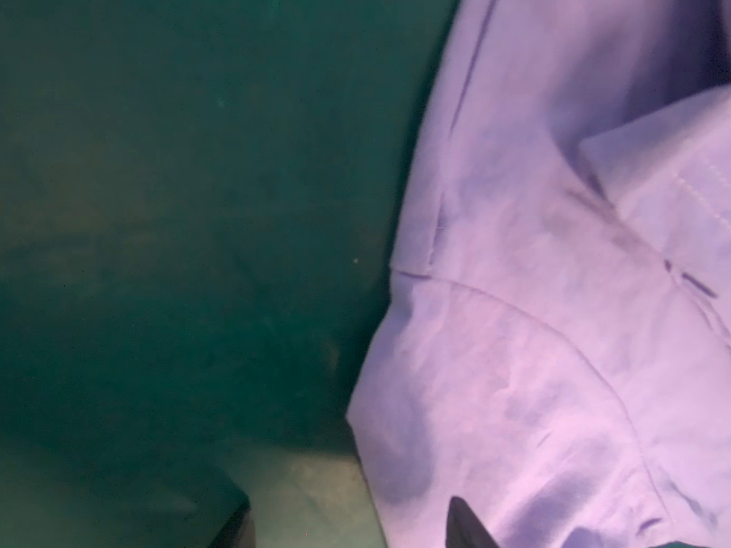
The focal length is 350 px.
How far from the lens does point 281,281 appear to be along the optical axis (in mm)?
76

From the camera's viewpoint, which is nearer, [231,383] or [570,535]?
[231,383]

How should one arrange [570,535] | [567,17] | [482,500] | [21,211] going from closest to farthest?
[21,211] → [567,17] → [482,500] → [570,535]

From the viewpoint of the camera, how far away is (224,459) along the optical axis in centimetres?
8.2

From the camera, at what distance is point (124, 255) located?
6.5 cm

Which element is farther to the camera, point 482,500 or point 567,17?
point 482,500

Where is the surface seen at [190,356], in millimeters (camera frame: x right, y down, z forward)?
(-38, 17, 74)

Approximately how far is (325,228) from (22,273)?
55mm

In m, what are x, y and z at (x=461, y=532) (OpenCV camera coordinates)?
(0.021, 0.054, 0.076)

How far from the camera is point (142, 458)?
0.075 m

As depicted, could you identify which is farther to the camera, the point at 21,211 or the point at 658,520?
the point at 658,520

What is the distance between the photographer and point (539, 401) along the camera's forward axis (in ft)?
0.356

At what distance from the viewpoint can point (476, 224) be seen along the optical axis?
0.086 m

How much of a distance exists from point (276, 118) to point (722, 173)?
0.381 ft

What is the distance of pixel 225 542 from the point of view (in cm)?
7.1

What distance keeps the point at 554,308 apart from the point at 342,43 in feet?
0.273

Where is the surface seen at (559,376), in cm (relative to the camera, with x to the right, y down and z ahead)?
(6.0, 3.0, 11.0)

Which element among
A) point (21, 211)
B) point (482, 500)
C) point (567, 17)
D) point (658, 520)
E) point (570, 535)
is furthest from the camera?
point (658, 520)

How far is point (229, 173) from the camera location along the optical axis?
68 mm

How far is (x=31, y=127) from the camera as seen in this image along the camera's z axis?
0.057m

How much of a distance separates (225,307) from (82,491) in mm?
51

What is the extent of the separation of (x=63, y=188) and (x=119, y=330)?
26 millimetres

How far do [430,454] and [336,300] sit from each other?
0.168ft
